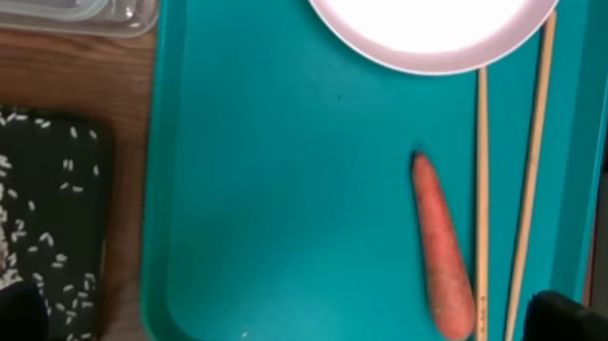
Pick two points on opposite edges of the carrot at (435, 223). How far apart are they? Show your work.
True span ≈ 12.5 cm
Edges: (422, 155), (459, 340)
Apparent span = √((459 − 422)² + (340 − 155)²) = 189 px
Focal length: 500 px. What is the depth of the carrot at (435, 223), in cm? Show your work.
Depth = focal length × true span / apparent span = 500 × 12.5 / 189 = 33.1 cm
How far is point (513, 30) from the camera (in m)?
0.327
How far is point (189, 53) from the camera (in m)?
0.328
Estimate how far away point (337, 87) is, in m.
0.336
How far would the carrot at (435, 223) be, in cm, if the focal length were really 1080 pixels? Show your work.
Depth = focal length × true span / apparent span = 1080 × 12.5 / 189 = 71.4 cm
